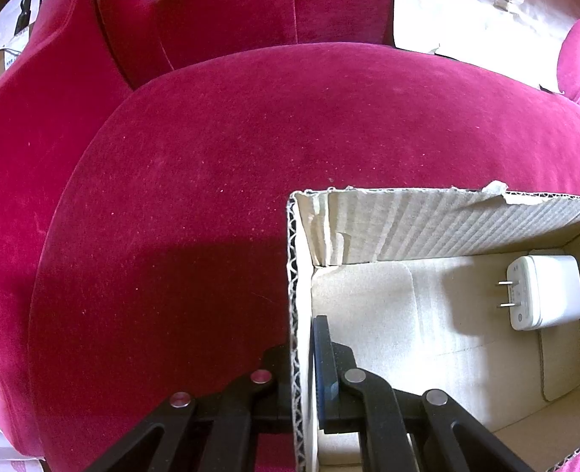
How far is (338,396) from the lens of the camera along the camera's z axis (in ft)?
0.22

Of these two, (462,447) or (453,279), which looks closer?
(462,447)

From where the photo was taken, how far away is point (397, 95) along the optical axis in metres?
0.20

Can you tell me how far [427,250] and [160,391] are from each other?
0.17 metres

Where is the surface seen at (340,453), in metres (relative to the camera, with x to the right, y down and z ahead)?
(0.024, 0.108, 0.096)

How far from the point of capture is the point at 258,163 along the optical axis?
0.18 metres

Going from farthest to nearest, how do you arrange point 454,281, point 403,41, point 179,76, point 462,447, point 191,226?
point 179,76 > point 403,41 > point 191,226 > point 454,281 > point 462,447

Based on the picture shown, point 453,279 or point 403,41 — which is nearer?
point 453,279

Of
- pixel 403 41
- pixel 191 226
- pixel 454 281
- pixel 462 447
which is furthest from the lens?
pixel 403 41

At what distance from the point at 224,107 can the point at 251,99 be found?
0.085 ft

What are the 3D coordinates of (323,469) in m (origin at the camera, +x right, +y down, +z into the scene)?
(0.015, 0.117, 0.092)

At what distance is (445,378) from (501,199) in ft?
0.31

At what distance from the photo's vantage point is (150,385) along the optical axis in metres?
0.12

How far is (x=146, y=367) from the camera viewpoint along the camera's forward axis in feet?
0.41

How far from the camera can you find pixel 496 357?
0.10m

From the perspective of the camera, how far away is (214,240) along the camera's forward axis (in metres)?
0.16

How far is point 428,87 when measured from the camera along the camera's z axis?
0.20 m

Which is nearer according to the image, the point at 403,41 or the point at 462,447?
the point at 462,447

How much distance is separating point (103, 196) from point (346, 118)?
0.22 m

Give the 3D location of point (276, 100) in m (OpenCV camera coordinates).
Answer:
(-0.013, -0.121, 0.210)

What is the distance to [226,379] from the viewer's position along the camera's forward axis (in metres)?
0.12

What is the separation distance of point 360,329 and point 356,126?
14.6 centimetres
